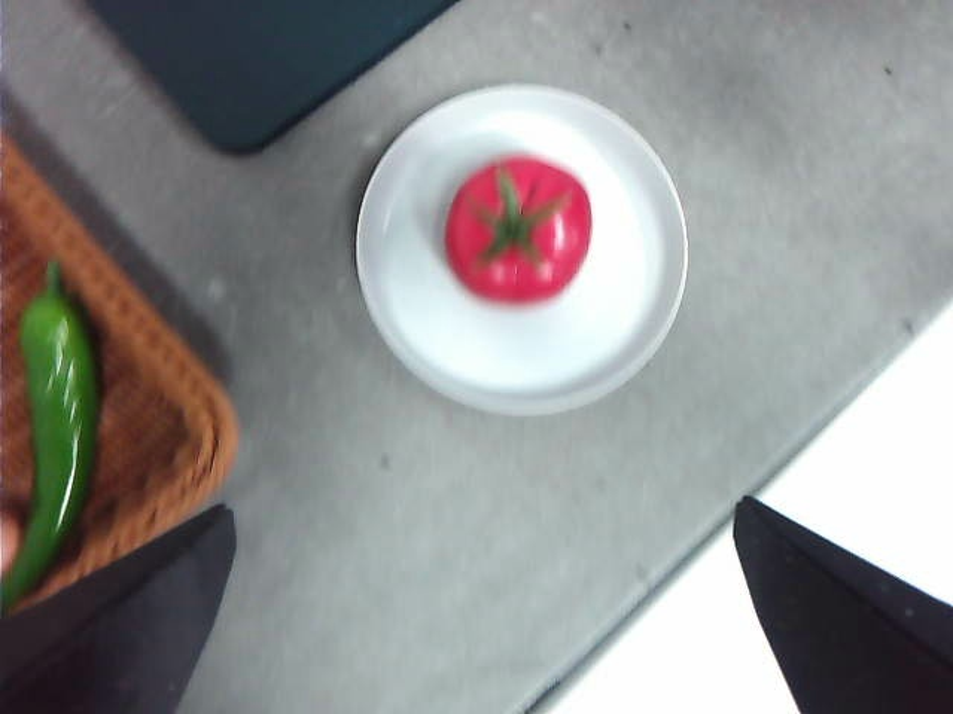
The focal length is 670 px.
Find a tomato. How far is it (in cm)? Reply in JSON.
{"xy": [521, 214], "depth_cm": 33.8}
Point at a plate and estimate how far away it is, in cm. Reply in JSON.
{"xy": [541, 357], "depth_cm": 38.7}
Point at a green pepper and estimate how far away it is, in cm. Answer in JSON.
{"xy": [54, 338], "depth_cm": 33.4}
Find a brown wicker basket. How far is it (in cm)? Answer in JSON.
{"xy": [167, 442], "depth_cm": 36.4}
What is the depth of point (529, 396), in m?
0.383
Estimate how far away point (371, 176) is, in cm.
39.6
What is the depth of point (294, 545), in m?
0.371
